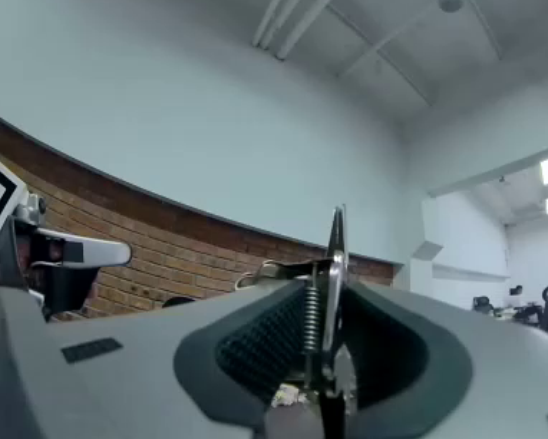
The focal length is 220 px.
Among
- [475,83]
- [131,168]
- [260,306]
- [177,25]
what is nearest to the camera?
[260,306]

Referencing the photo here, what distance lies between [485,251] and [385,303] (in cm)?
470.6

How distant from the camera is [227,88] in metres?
1.275

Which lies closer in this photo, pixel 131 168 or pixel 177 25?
pixel 131 168

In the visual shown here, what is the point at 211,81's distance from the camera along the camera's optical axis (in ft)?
4.051

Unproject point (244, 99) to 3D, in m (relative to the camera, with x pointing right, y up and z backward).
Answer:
(-0.225, 0.781, -1.319)

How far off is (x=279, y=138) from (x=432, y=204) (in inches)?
64.95

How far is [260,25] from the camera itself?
3.987 ft

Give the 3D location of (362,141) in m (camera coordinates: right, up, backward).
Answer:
(0.805, 0.716, -1.789)

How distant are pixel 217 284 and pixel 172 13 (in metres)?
1.873

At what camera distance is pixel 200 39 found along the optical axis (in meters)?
1.220

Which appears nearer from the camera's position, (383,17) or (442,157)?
(383,17)

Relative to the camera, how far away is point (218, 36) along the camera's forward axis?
128.2cm

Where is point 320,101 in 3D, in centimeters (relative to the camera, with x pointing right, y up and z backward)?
(37.0, 100.7, -163.4)

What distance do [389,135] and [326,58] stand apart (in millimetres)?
1092

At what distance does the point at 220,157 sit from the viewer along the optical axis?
3.967 ft

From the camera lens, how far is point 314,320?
0.346 feet

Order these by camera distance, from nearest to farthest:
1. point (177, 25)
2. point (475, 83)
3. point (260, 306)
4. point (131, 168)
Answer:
point (260, 306), point (131, 168), point (177, 25), point (475, 83)

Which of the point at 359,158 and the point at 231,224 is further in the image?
the point at 359,158

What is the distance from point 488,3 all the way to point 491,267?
433.9cm

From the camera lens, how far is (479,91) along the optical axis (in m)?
1.250

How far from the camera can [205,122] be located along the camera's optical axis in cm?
119.5

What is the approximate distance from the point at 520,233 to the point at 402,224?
4.749 m
